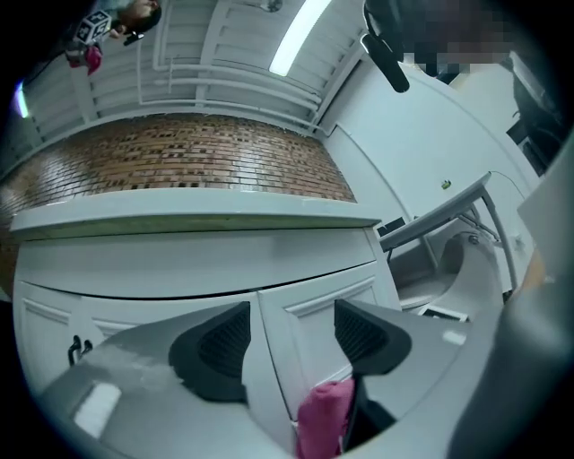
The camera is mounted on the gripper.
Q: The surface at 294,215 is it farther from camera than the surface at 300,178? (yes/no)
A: No.
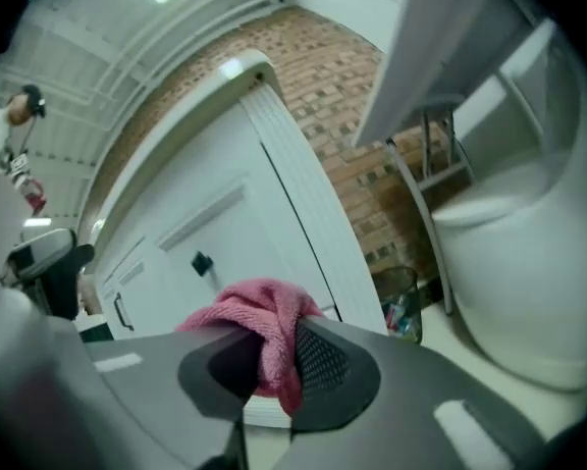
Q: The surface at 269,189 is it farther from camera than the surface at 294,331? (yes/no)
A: Yes.
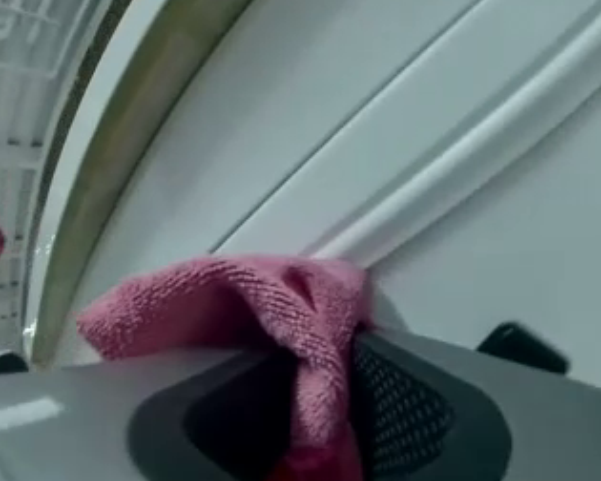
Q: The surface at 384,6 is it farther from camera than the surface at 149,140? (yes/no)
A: No.
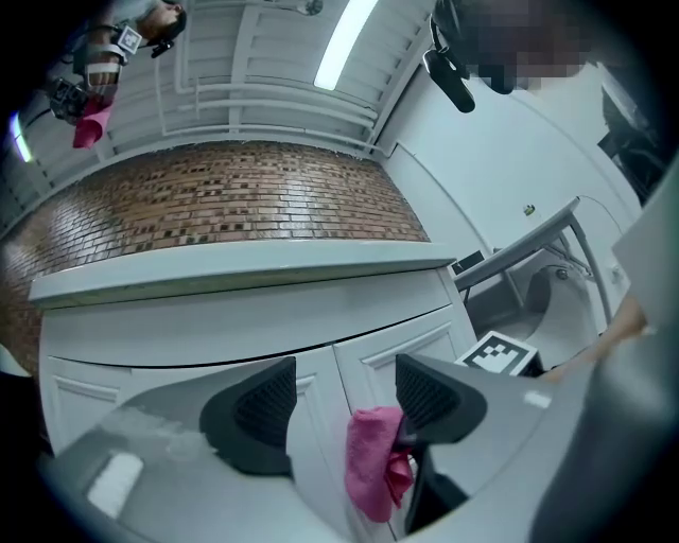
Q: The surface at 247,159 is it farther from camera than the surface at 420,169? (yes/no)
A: No.
